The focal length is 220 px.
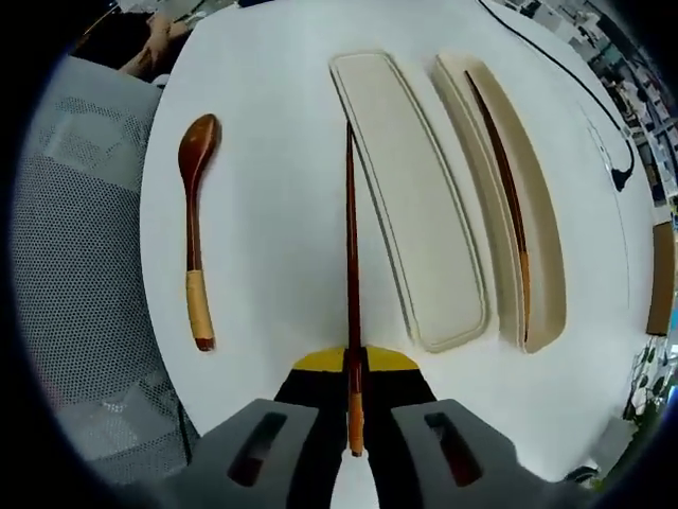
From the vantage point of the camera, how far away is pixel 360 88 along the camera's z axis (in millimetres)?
141

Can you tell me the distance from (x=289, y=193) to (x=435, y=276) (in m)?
0.102

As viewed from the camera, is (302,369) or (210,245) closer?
(302,369)

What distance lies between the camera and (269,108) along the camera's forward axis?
14.1 cm

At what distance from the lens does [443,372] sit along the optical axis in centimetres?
11.9

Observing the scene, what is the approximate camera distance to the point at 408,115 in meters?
0.138

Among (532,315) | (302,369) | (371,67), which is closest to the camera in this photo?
(302,369)

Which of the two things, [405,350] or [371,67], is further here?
[371,67]

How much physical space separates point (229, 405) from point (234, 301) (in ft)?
0.274

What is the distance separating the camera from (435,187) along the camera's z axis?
13.2 cm

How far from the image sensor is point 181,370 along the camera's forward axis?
117 mm

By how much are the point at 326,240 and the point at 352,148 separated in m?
0.062

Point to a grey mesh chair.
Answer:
(74,276)

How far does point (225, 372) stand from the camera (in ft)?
0.389

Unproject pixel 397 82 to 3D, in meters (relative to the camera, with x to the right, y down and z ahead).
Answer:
(0.039, -0.134, 0.142)

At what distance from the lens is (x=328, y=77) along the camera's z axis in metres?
0.144

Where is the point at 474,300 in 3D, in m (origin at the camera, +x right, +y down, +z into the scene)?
(0.079, 0.034, 0.124)

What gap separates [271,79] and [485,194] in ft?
0.640
